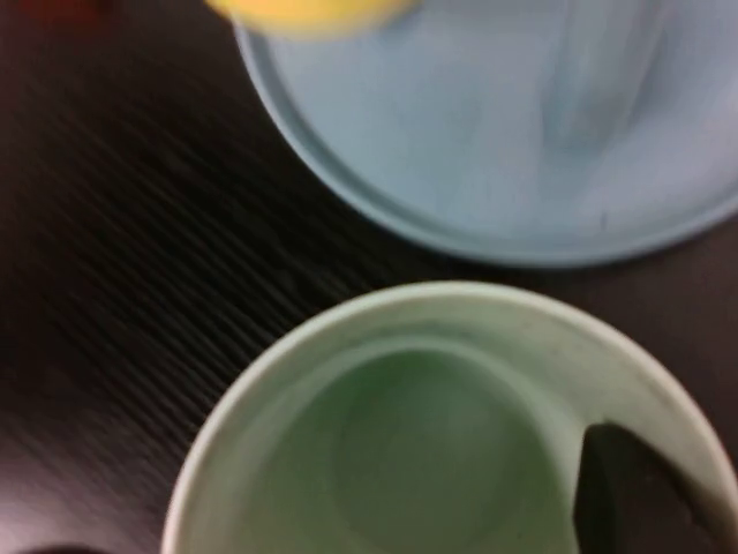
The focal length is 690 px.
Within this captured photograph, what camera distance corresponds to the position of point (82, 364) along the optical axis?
0.24m

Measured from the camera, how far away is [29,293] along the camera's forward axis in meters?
0.25

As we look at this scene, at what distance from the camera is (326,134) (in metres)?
0.25

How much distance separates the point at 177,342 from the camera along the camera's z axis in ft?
0.80

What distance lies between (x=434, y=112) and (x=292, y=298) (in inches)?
3.19

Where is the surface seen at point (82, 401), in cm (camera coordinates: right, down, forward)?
(-9.6, 4.0, 24.3)

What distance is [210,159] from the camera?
252 millimetres

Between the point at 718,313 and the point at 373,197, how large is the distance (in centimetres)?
11.6

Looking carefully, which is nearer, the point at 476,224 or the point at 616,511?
the point at 616,511

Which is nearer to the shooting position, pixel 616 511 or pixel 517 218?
pixel 616 511

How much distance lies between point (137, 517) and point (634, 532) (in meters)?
0.19

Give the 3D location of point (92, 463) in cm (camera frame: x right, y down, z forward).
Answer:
(-9.1, 6.1, 23.9)

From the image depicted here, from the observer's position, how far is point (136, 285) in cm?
24.8

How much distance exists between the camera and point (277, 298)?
0.24 meters

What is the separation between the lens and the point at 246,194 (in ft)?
0.81

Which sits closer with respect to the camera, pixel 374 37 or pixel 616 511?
pixel 616 511

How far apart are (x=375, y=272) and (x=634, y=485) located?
15.0 centimetres

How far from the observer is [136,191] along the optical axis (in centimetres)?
25.4

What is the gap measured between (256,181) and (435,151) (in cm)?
6.4

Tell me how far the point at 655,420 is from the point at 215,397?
0.519ft

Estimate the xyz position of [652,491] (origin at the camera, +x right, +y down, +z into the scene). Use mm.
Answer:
(38, 27, 91)
